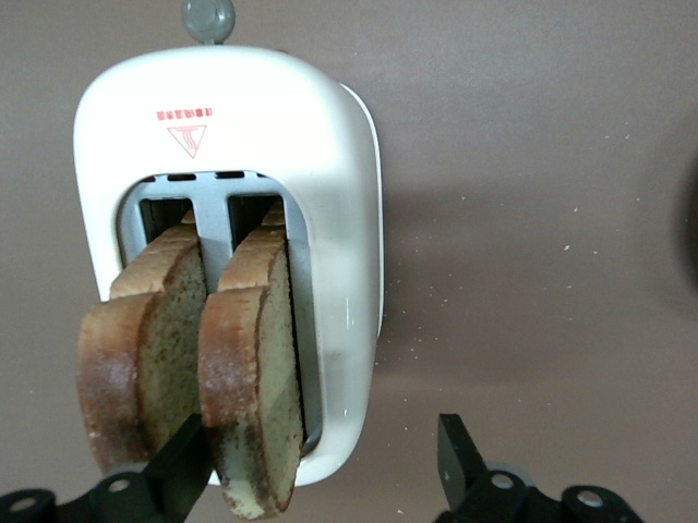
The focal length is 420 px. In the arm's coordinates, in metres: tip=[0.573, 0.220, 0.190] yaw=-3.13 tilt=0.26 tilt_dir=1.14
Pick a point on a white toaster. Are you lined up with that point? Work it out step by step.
White toaster: pixel (315, 143)
Going straight down, the gripper lands at: (339, 371)
Offset right in the picture ≈ -0.008 m
Offset up in the picture ≈ 0.104 m
Picture right, in the arm's axes = (cos(yaw), sin(yaw)) = (cos(-3.13), sin(-3.13)) = (-1.000, -0.012)
Picture up, in the arm's axes = (-sin(yaw), cos(yaw)) = (0.012, -1.000)
Move = offset right * picture right + offset up * picture up = -0.008 * (-1.000, -0.012) + 0.104 * (0.012, -1.000) = (0.009, -0.104) m
Target = tip + move = (0.573, 0.220) + (0.009, -0.104) = (0.582, 0.116) m
Length of the move = sqrt(0.009^2 + (-0.104)^2) = 0.104 m
Lined up (within 0.02 m)? 0.104 >= 0.02, so no
